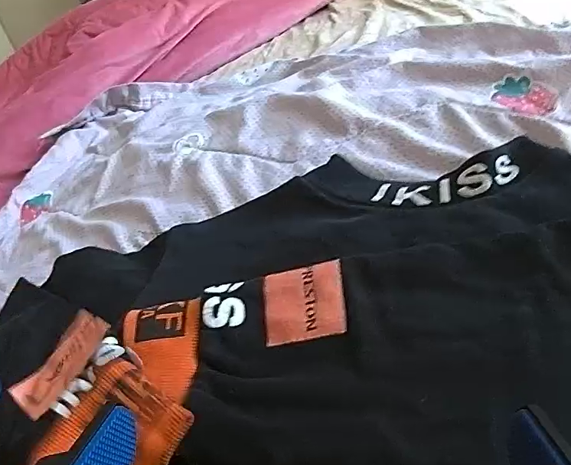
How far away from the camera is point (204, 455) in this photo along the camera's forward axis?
7.25 inches

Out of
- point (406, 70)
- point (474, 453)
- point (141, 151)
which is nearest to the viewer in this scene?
point (474, 453)

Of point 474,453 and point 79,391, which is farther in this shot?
point 79,391

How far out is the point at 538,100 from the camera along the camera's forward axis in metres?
0.33

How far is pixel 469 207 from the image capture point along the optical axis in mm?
251

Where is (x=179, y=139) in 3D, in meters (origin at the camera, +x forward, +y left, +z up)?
(0.462, 0.107, 0.094)

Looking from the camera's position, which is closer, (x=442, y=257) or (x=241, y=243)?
(x=442, y=257)

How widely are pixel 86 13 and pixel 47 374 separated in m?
0.99

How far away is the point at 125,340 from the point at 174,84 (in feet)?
1.84

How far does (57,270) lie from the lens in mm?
318

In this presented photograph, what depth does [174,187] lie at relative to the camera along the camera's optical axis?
15.90 inches

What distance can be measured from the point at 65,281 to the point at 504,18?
0.62 m

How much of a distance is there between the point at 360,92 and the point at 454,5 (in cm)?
39.7

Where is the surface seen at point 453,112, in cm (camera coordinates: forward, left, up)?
(34.6, -13.0, 9.7)

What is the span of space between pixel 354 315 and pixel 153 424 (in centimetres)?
10.9

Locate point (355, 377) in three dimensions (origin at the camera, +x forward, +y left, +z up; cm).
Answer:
(19.6, -3.0, -6.3)

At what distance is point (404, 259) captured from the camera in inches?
9.26

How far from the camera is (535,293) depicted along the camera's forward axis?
19.4 centimetres

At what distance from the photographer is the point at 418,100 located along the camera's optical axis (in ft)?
1.23

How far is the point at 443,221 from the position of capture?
0.823 feet

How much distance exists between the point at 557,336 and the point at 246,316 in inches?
6.05

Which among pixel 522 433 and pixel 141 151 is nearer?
pixel 522 433

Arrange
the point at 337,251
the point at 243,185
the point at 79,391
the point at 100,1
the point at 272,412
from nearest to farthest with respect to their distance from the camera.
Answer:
the point at 272,412 → the point at 79,391 → the point at 337,251 → the point at 243,185 → the point at 100,1
